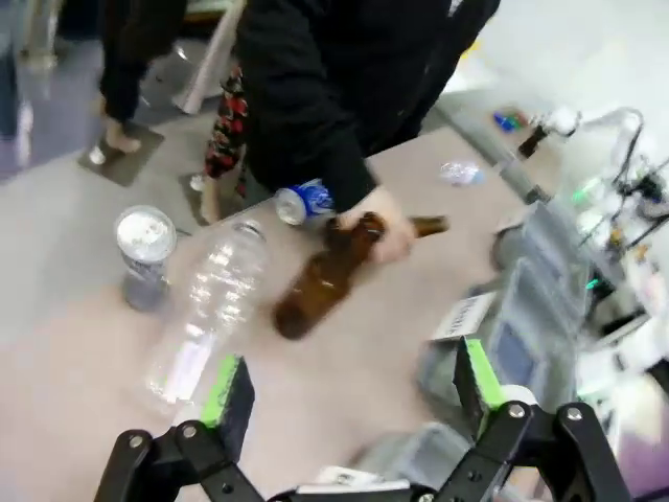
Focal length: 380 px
- Need the farther of the spot at pixel (616, 373) and the spot at pixel (513, 302) from the camera.
- the spot at pixel (616, 373)
- Tell me which of the spot at pixel (521, 20) and the spot at pixel (48, 250) is more distant from the lens.
- the spot at pixel (521, 20)
- Could you check which is nearer to the camera, the spot at pixel (430, 249) or the spot at pixel (663, 249)?
- the spot at pixel (430, 249)
- Work out how far the spot at pixel (301, 236) is from the camera's viewpoint.
- 52.1 centimetres
- What is the Euclidean distance between the spot at pixel (663, 249) and the spot at pixel (430, 249)?
- 319.5 centimetres
